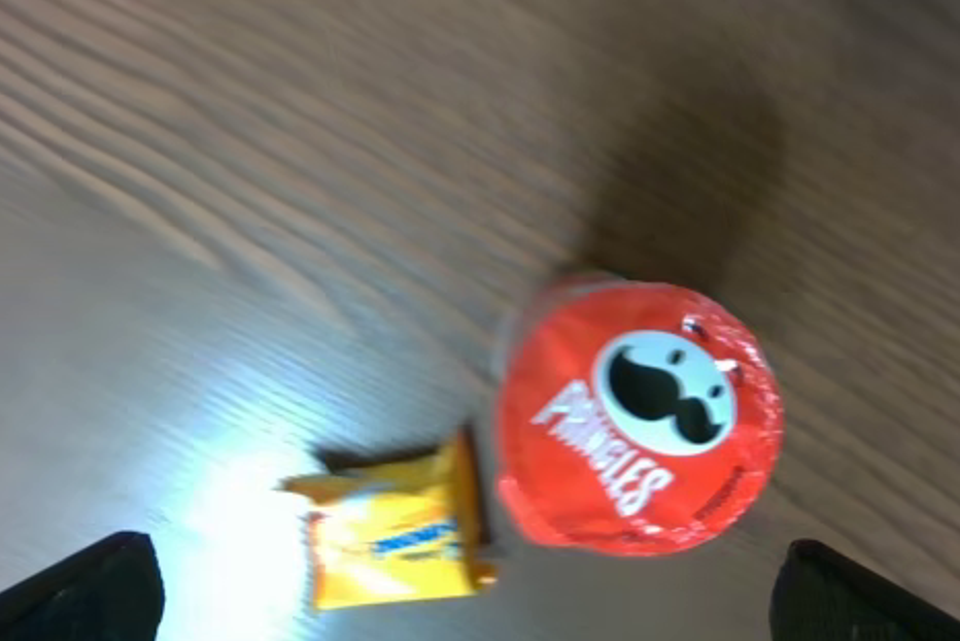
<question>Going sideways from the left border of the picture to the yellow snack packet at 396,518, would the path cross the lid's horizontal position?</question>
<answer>No</answer>
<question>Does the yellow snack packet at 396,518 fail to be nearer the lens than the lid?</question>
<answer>Yes</answer>
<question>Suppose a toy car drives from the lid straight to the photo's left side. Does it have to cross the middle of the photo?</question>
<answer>Yes</answer>
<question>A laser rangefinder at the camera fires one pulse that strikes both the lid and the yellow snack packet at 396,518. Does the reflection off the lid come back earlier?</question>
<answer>Yes</answer>
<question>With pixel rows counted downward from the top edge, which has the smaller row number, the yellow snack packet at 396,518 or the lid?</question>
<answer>The lid</answer>
